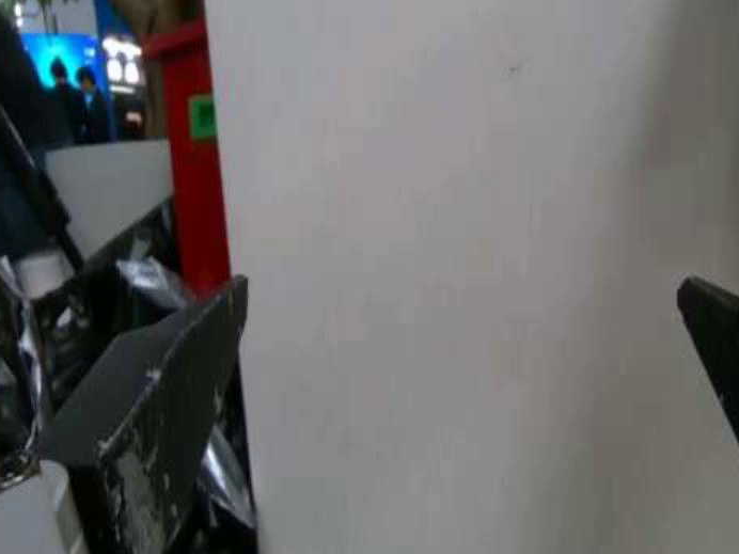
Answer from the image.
1. Okay, point [434, 548] versus point [519, 10]: which one's closer to the camera?
It's point [519, 10].
2. Compute the norm of the vector from point [687, 116] to point [519, 10].
It's about 14.0 cm.
3. dist point [628, 469] to point [477, 78]?
Just about 27.4 cm.
4. At what distance from the camera does point [182, 93] appear?
Estimated at 68.3 cm.
5. What distance is point [687, 116] from the camera at?
I'd estimate 36.9 cm.
6. What's the distance to point [628, 469] from the camera position?
That's 41.9 cm.
7. How long would a straight line from point [182, 93] to point [434, 548] be?
Roughly 51.0 cm in a straight line.
8. Can you tell if point [548, 89] is more than 24 cm away from the camera? Reply YES or NO.
YES.
